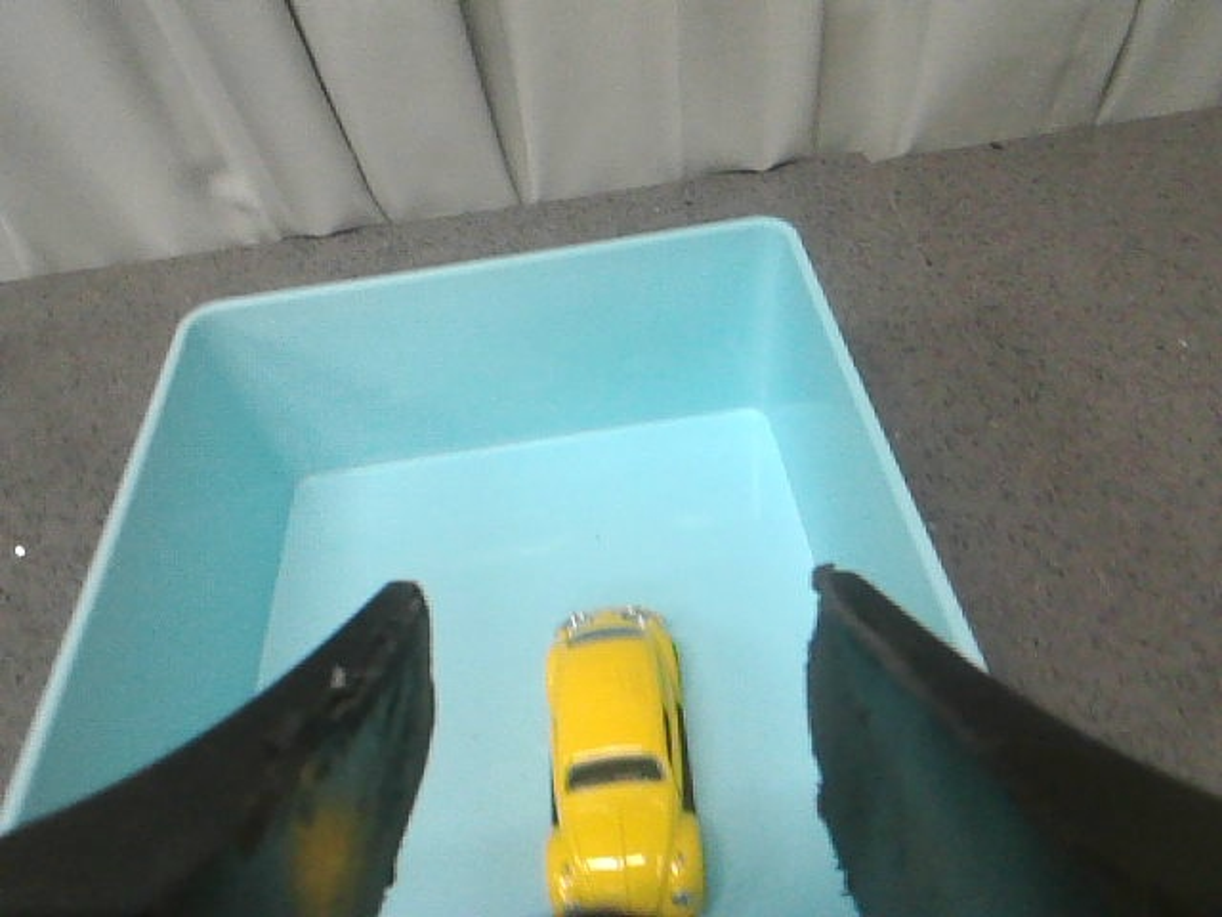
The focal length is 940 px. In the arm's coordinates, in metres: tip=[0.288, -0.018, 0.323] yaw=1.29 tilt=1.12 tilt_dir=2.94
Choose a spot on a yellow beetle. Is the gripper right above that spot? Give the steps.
Yellow beetle: pixel (625, 854)
Spot straight below the gripper: below the picture
Offset right in the picture ≈ -0.019 m
Offset up in the picture ≈ 0.040 m
Picture right, in the arm's axes = (cos(yaw), sin(yaw)) = (cos(1.29), sin(1.29)) = (0.277, 0.961)
Picture up, in the arm's axes = (-sin(yaw), cos(yaw)) = (-0.961, 0.277)
Move = offset right × picture right + offset up × picture up = -0.019 × (0.277, 0.961) + 0.040 × (-0.961, 0.277) = (-0.044, -0.007) m
Goal = tip + move = (0.288, -0.018) + (-0.044, -0.007) = (0.244, -0.025) m
Distance to move = √((-0.044)² + (-0.007)²) = 0.045 m
Lined up (within 0.02 m)? 0.045 ≥ 0.02, so no
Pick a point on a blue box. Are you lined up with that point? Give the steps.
Blue box: pixel (548, 434)
Spot straight below the gripper: below the picture
Offset right in the picture ≈ -0.056 m
Offset up in the picture ≈ 0.235 m
Picture right, in the arm's axes = (cos(yaw), sin(yaw)) = (cos(1.29), sin(1.29)) = (0.277, 0.961)
Picture up, in the arm's axes = (-sin(yaw), cos(yaw)) = (-0.961, 0.277)
Move = offset right × picture right + offset up × picture up = -0.056 × (0.277, 0.961) + 0.235 × (-0.961, 0.277) = (-0.241, 0.011) m
Goal = tip + move = (0.288, -0.018) + (-0.241, 0.011) = (0.047, -0.007) m
Distance to move = √((-0.241)² + 0.011²) = 0.241 m
Lined up (within 0.02 m)? 0.241 ≥ 0.02, so no
